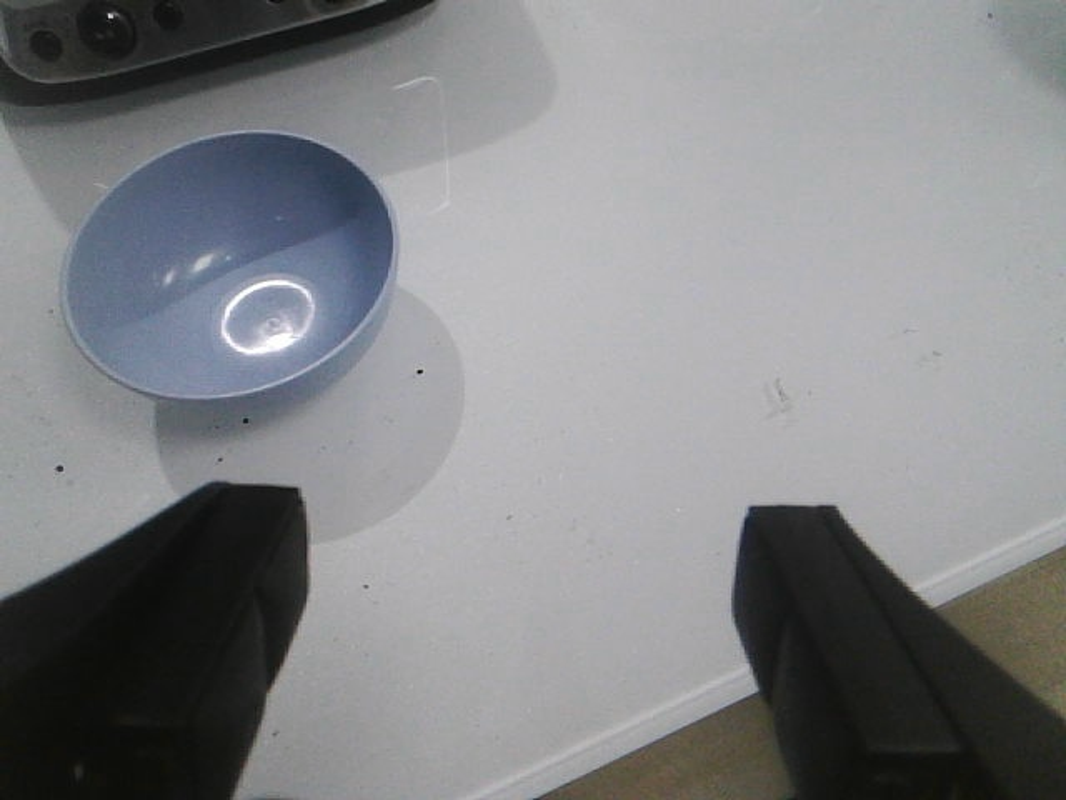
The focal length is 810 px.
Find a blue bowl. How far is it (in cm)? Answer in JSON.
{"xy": [230, 267], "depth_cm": 39.3}
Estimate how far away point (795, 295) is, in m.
0.388
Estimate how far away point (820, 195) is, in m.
0.416
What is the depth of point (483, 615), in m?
0.321
